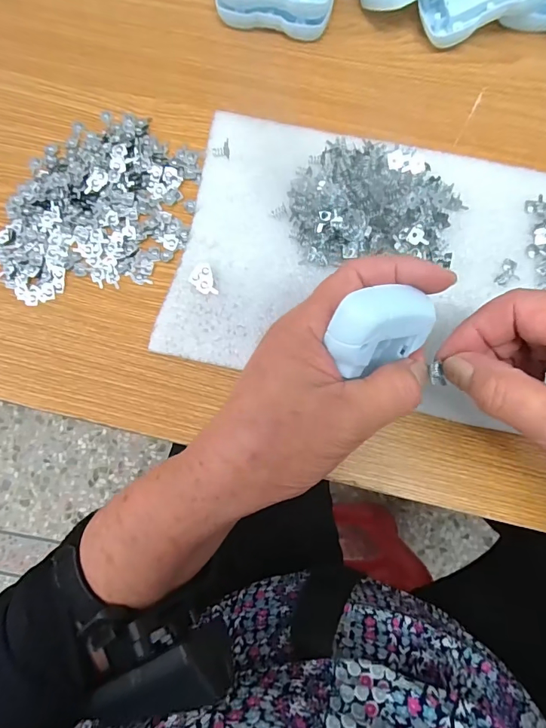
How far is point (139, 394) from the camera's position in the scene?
11.47 inches

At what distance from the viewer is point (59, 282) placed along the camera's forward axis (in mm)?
308

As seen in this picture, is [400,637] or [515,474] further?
[400,637]

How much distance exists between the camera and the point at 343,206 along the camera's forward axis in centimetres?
28.4

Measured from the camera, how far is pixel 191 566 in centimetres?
22.6

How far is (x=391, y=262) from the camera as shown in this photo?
0.660ft

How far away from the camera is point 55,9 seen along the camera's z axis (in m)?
0.359

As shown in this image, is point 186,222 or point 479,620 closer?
point 186,222

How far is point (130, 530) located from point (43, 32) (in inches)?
15.91

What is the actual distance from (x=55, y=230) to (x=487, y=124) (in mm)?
331

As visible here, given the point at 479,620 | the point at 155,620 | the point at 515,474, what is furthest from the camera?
the point at 479,620

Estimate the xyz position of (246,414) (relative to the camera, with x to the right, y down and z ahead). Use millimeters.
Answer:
(-11, 22, 184)

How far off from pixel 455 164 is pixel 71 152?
0.283 meters

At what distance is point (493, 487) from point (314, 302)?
179 mm

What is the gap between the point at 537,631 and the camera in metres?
0.444

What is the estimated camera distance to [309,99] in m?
0.329

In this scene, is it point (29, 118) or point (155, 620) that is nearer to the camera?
point (155, 620)

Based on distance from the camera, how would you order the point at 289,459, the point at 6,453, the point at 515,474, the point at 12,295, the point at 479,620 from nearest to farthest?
the point at 289,459 < the point at 515,474 < the point at 12,295 < the point at 479,620 < the point at 6,453

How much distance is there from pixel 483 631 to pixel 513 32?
1.836ft

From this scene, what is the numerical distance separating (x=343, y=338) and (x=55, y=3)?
0.398 m

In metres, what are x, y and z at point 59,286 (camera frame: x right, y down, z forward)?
(-0.152, -0.056, 0.308)

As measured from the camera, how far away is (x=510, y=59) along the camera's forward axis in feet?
1.109

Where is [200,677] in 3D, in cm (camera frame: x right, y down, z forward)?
(-3.2, 13.8, 19.0)
